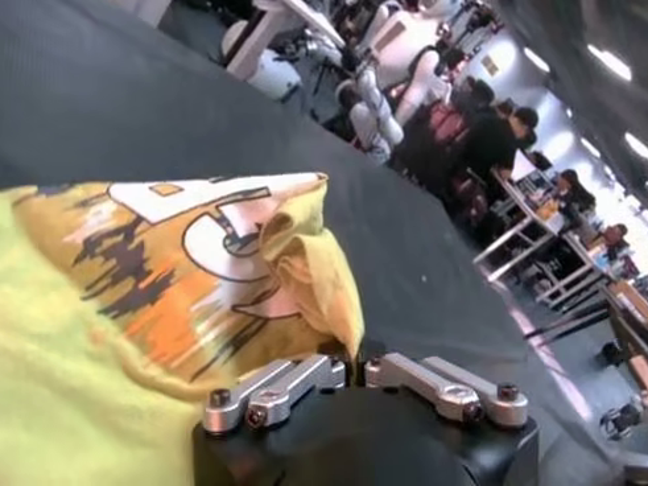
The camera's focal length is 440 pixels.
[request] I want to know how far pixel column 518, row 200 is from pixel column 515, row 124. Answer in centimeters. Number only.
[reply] 58.0
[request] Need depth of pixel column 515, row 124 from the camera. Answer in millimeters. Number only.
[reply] 3290
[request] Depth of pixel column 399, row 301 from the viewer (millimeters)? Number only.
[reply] 483
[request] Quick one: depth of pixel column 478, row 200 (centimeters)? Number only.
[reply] 362.2
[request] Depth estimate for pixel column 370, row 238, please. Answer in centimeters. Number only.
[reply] 53.8
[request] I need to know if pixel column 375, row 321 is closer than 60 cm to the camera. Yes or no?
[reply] Yes
